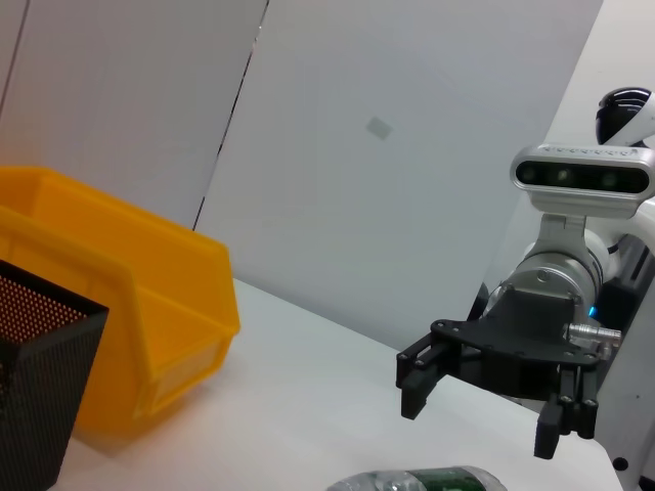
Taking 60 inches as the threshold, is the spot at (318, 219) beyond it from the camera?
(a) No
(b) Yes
a

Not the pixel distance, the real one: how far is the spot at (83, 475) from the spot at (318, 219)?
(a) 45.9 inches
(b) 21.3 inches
b

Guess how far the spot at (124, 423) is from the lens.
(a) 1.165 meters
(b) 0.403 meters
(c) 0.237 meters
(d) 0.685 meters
b

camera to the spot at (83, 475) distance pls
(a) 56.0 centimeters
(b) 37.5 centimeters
b

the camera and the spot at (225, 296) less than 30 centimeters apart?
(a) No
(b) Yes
a

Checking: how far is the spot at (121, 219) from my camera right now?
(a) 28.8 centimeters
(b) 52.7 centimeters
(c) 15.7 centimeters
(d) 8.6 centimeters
b

